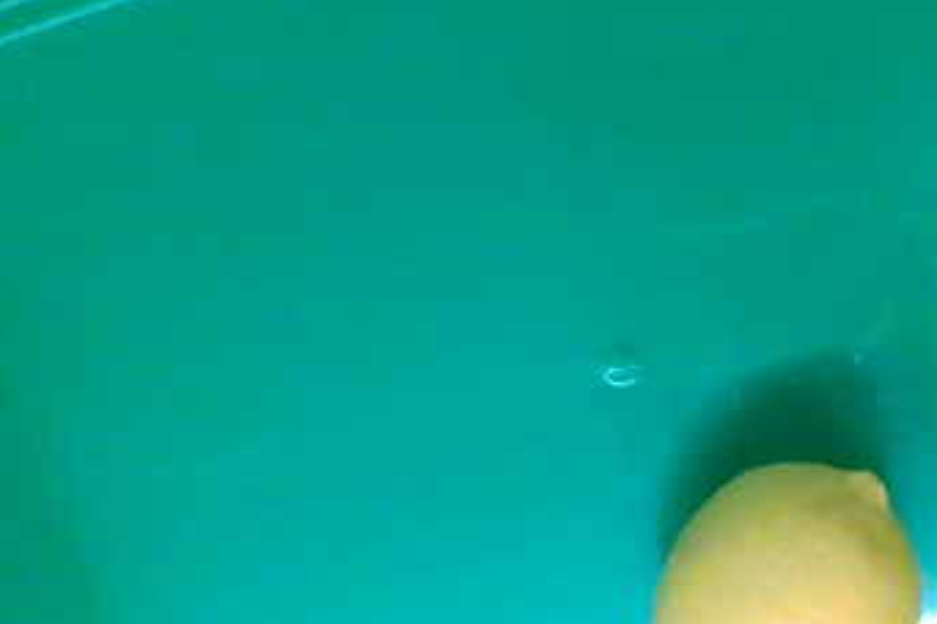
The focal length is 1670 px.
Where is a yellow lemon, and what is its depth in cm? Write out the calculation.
Location: (787, 595)
Opposite edges: (658, 591), (921, 591)
Span in the image = 921 - 658 = 263 px
Physical span ≈ 5.4 cm
Depth = focal length * physical span / span in the image = 1670 * 5.4 / 263 = 34.3 cm
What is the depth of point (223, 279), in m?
0.381
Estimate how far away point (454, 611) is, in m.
0.388
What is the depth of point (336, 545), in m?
0.387
